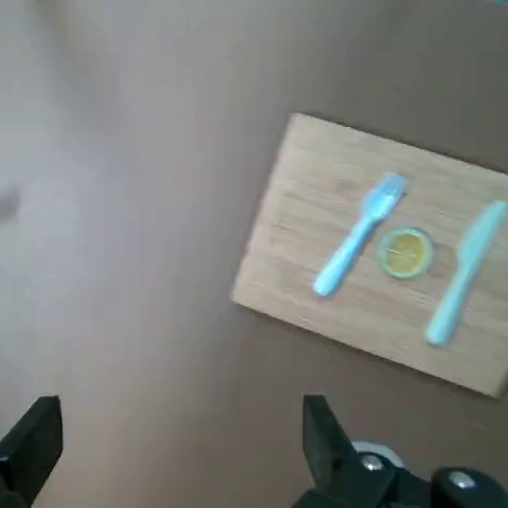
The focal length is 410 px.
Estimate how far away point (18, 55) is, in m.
0.546
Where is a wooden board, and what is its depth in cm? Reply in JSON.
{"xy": [333, 201], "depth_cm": 48.1}
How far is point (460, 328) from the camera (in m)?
0.479
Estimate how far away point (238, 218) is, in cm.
52.0
